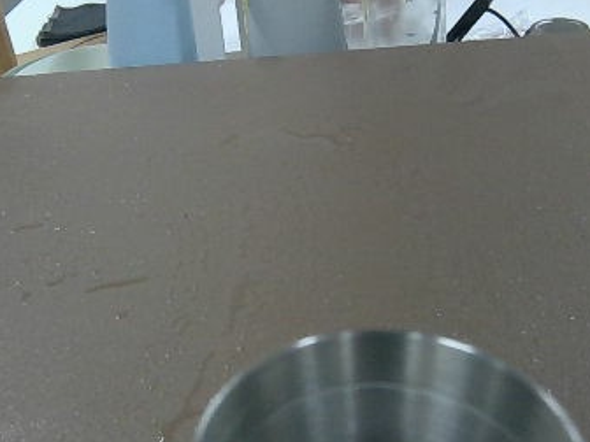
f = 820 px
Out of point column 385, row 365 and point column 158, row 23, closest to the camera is point column 385, row 365.
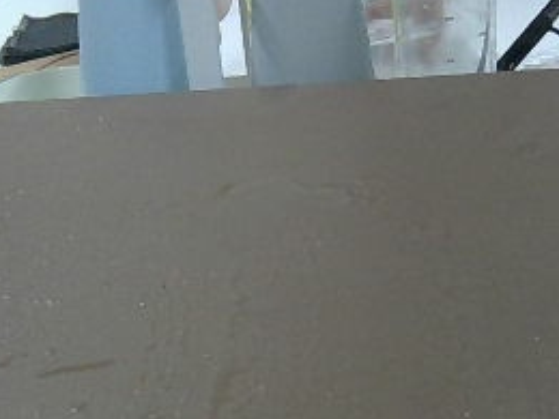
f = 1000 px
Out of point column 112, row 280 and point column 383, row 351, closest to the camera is point column 383, row 351.
